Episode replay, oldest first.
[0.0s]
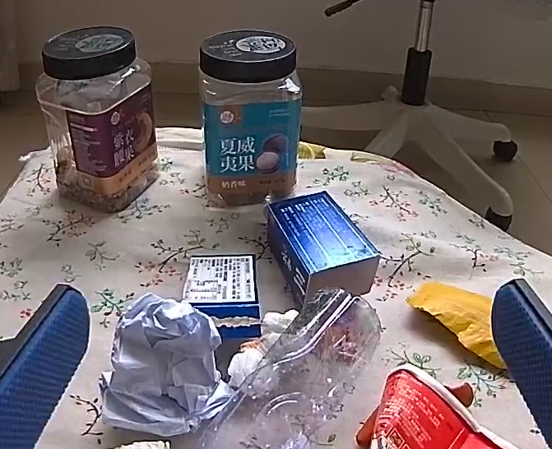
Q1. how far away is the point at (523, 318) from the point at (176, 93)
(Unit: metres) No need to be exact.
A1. My estimate is 1.37 m.

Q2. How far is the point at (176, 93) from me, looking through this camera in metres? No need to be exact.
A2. The depth is 1.37 m.

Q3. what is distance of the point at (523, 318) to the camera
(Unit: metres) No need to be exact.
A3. About 0.10 m from the camera.

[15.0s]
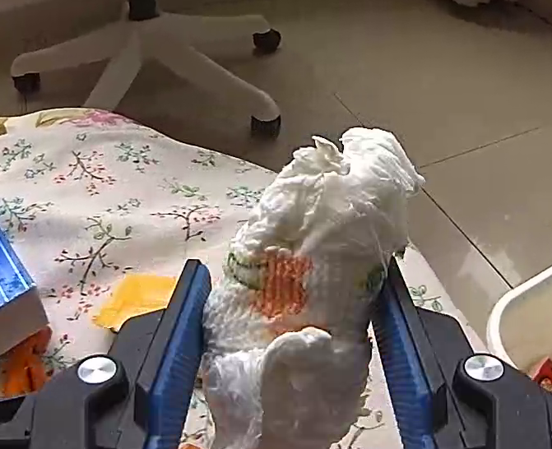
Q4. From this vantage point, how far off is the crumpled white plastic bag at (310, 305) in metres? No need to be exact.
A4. I'd estimate 0.11 m.

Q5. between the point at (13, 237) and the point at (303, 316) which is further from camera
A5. The point at (13, 237), by depth.

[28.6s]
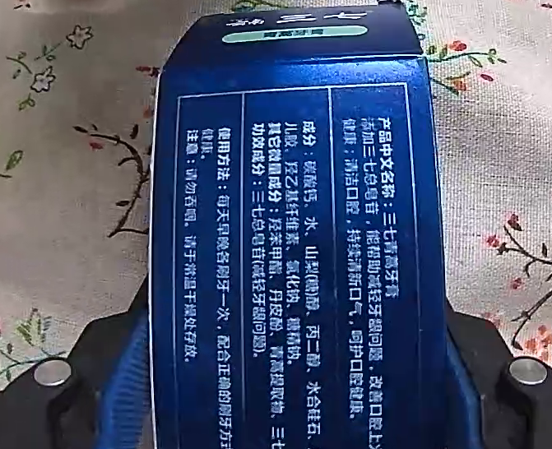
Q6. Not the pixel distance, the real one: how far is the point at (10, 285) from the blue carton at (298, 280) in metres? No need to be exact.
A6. Around 0.09 m, point to point.

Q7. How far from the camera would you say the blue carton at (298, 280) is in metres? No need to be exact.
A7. Roughly 0.09 m from the viewpoint.

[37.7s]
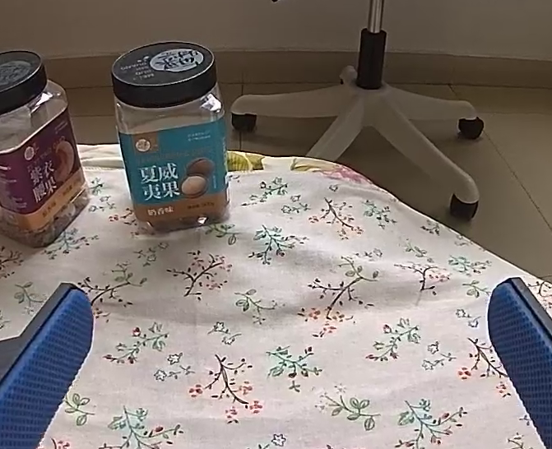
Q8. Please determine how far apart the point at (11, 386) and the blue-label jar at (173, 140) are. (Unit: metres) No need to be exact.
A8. I'd say 0.36 m.

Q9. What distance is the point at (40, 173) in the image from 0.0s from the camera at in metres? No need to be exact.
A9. It's 0.54 m away.

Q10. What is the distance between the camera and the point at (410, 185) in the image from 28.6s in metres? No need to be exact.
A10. I'd estimate 0.09 m.

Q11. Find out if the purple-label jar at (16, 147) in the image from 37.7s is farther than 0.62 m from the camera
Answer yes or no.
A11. no

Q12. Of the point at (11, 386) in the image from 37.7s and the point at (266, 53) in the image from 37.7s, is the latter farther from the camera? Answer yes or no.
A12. yes

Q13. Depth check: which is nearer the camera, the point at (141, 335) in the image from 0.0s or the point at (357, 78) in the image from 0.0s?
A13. The point at (141, 335) in the image from 0.0s, I think.

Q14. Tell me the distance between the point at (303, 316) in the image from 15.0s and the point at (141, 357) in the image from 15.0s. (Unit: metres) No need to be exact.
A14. Roughly 0.03 m.

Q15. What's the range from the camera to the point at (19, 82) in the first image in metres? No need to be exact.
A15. 1.30 m from the camera.

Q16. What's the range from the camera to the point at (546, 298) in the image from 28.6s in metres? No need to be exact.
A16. About 0.13 m.

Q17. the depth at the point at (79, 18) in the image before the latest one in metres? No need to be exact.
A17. The depth is 0.15 m.

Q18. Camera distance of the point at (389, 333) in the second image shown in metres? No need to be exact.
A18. Estimated at 0.10 m.

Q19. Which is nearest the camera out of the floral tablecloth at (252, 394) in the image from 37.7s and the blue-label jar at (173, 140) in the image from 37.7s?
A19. The floral tablecloth is closer to the camera.

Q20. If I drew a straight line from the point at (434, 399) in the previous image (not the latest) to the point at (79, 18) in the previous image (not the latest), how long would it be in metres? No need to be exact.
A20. ~0.15 m

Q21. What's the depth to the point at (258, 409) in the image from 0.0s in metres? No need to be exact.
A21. It's 0.29 m away.

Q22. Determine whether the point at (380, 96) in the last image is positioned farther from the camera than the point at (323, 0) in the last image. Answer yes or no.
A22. no

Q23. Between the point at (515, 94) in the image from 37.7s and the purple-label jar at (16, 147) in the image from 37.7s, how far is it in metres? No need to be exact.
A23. The distance is about 1.33 m.

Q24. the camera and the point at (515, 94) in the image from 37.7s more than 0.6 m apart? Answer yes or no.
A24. yes

